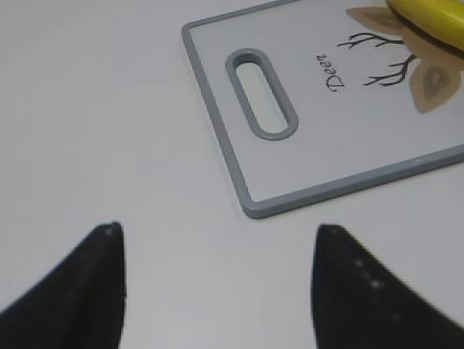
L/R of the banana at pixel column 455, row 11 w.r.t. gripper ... right
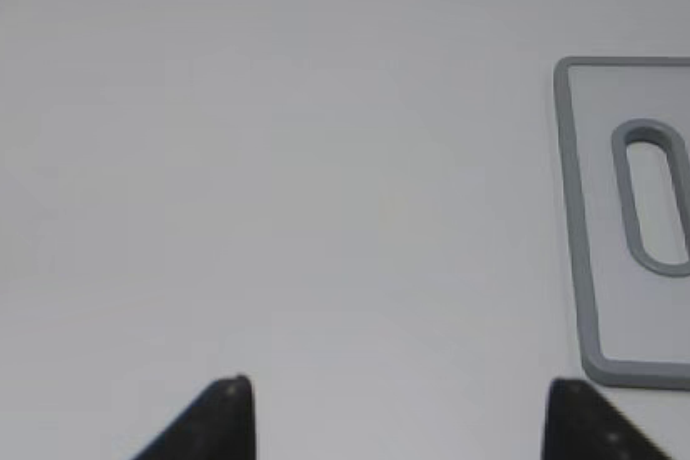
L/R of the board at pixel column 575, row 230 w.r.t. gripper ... right
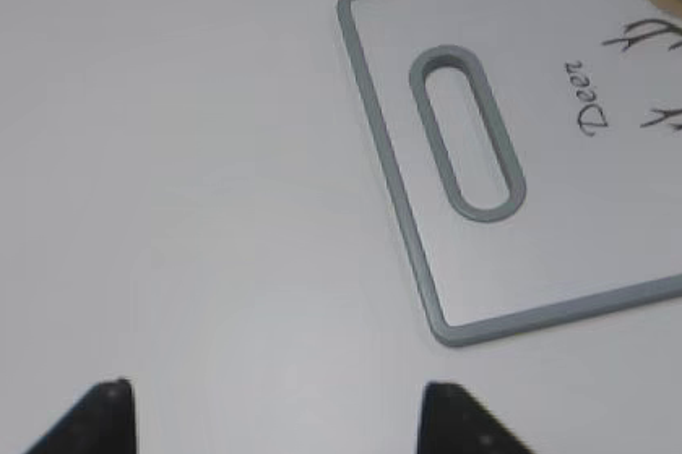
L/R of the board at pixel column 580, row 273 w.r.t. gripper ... right
